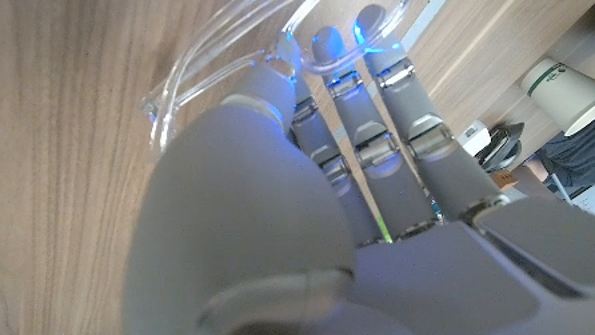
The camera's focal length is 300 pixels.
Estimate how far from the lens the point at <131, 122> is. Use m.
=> 0.196m.
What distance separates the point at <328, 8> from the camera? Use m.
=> 0.206m.
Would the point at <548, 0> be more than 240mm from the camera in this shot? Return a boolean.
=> True
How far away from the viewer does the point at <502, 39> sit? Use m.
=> 0.337m.
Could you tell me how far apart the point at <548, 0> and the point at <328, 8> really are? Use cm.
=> 28.3cm.
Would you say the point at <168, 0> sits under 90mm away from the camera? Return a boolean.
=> False
